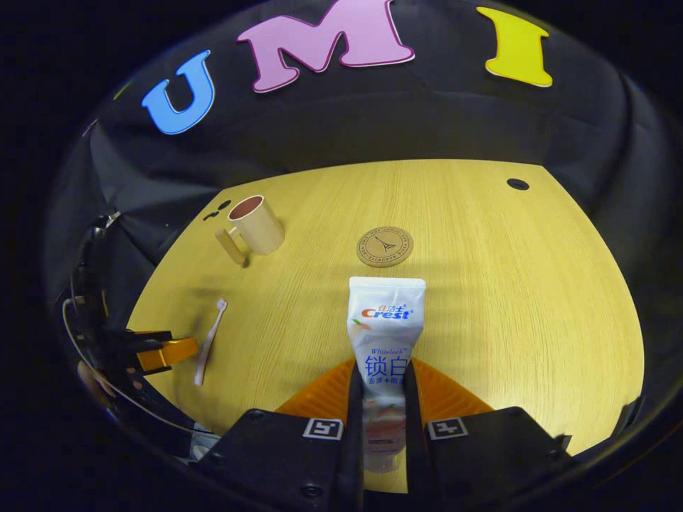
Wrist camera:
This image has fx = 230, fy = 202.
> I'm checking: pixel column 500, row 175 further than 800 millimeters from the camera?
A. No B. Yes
A. No
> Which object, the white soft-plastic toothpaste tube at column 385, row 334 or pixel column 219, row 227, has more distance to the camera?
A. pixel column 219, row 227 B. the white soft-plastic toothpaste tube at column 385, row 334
A. pixel column 219, row 227
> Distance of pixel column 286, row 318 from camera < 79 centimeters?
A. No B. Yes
B. Yes
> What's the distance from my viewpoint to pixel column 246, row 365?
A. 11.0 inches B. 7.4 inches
A. 11.0 inches
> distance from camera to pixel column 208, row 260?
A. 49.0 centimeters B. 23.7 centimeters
A. 49.0 centimeters
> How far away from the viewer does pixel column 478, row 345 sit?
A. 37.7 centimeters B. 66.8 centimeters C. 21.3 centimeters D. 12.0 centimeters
C. 21.3 centimeters
